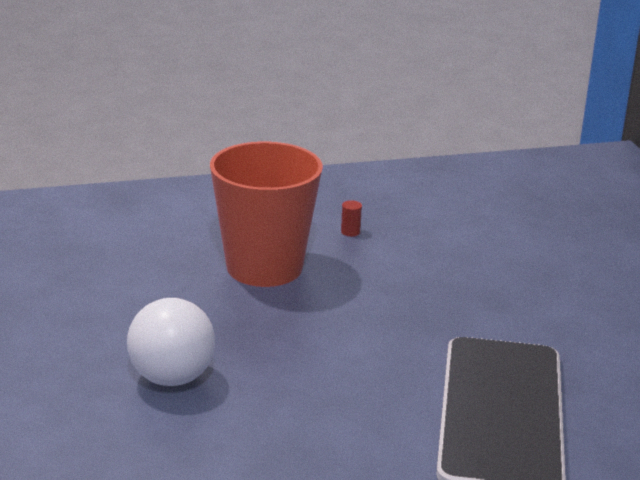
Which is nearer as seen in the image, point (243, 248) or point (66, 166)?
point (243, 248)

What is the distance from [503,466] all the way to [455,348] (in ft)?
0.417

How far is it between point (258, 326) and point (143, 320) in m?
0.114

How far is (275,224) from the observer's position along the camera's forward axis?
35.83 inches

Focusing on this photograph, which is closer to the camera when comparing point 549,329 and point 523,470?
point 523,470

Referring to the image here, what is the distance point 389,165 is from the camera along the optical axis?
1138mm

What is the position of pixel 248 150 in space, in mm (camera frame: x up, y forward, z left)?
(68, 959, 54)

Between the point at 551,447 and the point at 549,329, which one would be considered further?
the point at 549,329

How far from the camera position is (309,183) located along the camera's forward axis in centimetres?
90.6

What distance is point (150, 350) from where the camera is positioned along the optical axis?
0.796 meters

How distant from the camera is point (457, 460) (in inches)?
29.82

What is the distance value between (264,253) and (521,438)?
9.71 inches

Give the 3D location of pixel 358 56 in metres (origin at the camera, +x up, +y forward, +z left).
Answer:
(0.532, 3.682, -0.112)

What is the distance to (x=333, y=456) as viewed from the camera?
770 mm

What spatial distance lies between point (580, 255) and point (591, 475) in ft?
0.908

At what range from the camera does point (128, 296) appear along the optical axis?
0.924m

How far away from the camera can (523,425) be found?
2.593 ft
